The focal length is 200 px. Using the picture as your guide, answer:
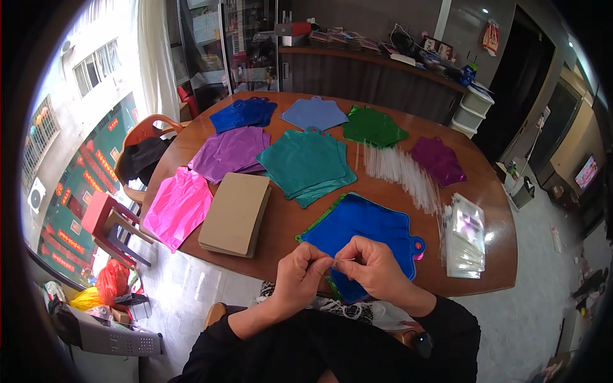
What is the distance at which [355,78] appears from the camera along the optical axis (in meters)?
1.209

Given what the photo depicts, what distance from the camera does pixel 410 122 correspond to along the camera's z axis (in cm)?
70.3

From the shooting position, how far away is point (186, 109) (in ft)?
4.498

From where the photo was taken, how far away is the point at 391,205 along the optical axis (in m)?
0.461

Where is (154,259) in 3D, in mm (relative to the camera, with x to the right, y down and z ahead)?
(-1258, 491, 1012)

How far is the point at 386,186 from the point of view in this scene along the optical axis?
49.5cm

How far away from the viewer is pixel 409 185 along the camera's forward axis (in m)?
0.495

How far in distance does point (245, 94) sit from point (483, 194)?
1.042 meters

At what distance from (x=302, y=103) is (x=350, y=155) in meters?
0.336

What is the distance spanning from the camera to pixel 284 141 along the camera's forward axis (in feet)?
1.862

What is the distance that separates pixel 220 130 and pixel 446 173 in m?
0.780

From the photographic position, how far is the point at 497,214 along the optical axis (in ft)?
1.634

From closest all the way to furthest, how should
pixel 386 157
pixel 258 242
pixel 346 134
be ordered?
pixel 258 242
pixel 386 157
pixel 346 134

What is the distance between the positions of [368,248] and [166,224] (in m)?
0.469

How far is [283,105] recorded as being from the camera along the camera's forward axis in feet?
2.294

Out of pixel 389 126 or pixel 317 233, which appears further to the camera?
pixel 389 126

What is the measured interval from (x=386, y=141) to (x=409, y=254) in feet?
1.221

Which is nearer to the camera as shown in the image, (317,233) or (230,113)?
(317,233)

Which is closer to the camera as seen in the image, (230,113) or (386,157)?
(386,157)

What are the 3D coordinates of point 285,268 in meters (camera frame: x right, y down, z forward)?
(-0.047, 0.097, 0.240)

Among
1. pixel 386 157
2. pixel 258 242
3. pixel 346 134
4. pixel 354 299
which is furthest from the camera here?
pixel 346 134

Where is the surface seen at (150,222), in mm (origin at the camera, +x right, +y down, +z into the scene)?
(-461, 75, 372)

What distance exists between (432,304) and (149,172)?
3.389 ft
